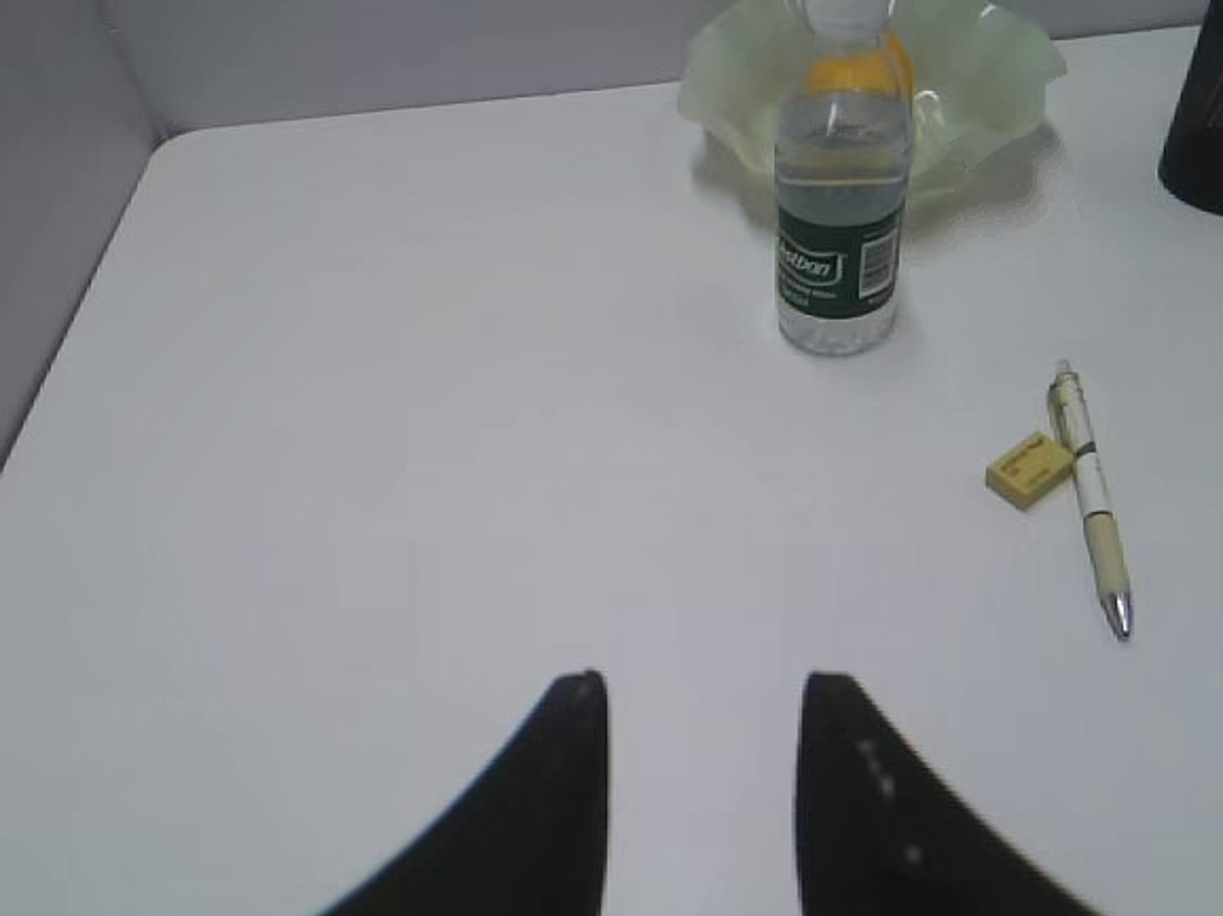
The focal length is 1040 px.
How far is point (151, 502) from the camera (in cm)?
47.3
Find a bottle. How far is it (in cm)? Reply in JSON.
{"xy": [843, 147], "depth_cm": 43.1}
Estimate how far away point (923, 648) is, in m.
0.396
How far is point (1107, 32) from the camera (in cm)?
69.7
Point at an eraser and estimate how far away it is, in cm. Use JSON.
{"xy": [1037, 464], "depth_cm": 44.0}
